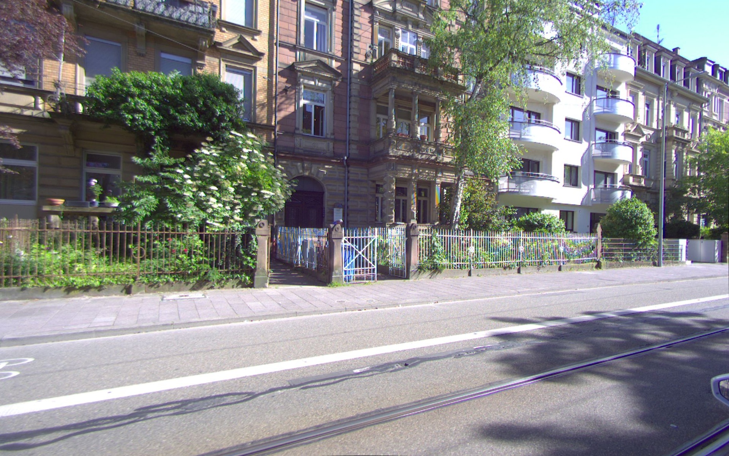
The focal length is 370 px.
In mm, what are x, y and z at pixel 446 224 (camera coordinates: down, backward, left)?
(-242, -15688, -3337)

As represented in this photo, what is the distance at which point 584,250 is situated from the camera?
16.1m

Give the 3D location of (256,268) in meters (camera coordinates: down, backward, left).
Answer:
(0.86, -8.91, 2.65)

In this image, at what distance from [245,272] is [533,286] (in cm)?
752

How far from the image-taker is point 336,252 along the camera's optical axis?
990 centimetres

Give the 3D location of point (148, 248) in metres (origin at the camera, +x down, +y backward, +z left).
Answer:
(0.44, -9.78, 5.72)

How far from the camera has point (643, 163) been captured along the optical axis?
30111 millimetres

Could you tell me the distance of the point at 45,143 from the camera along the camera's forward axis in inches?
458

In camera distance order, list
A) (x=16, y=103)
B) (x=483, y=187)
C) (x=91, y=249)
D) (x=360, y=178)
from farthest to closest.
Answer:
(x=483, y=187), (x=360, y=178), (x=16, y=103), (x=91, y=249)

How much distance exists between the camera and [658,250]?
64.4 feet

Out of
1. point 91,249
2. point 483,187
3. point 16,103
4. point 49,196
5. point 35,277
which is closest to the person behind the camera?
point 35,277

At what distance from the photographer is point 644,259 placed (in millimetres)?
18378

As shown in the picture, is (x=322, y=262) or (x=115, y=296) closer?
(x=115, y=296)

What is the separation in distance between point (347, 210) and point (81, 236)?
9.68 meters

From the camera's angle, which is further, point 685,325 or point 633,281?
point 633,281

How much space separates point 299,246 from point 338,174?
5.23 m

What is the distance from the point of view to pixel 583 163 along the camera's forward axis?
82.5 ft

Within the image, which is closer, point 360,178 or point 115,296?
point 115,296

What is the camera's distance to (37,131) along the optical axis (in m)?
11.6

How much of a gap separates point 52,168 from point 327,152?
9.44m

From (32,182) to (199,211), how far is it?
6506 millimetres

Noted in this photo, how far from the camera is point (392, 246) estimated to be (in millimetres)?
11772

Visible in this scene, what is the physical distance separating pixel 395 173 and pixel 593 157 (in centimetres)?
1777
